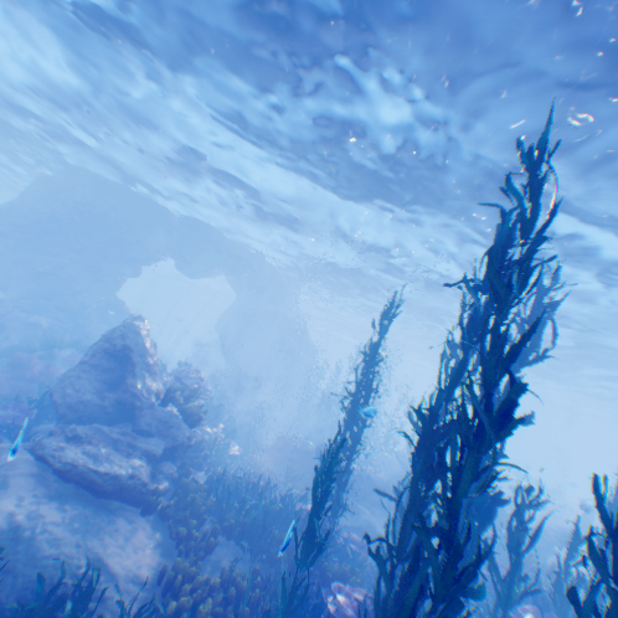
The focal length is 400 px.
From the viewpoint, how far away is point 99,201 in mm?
25642

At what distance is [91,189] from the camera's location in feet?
82.9

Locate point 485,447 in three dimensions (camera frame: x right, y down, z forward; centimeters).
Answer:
(188, 146, 447)

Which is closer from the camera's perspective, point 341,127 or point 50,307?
point 341,127

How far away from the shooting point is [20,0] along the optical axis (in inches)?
455

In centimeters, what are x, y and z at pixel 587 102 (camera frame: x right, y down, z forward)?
(633, -475, 923)

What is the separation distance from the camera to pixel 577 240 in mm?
15087

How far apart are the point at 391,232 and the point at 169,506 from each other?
15.3 meters

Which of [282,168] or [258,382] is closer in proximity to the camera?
[282,168]

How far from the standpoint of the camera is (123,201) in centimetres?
2655

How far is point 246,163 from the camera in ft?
57.3

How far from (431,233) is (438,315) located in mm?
15407

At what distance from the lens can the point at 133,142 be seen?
19.2 m

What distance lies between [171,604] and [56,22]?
16.4m

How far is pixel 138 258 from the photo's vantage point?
27.5 metres

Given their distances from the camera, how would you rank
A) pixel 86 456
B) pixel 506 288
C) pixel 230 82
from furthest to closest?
pixel 230 82, pixel 86 456, pixel 506 288

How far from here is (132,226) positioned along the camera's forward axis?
89.8ft

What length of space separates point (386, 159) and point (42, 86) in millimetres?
15559

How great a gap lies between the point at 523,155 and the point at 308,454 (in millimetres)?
15473

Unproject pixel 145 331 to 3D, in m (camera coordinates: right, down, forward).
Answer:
(-5.47, 0.73, 12.97)

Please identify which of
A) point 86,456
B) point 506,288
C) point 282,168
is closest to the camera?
point 506,288

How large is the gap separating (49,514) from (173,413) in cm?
424
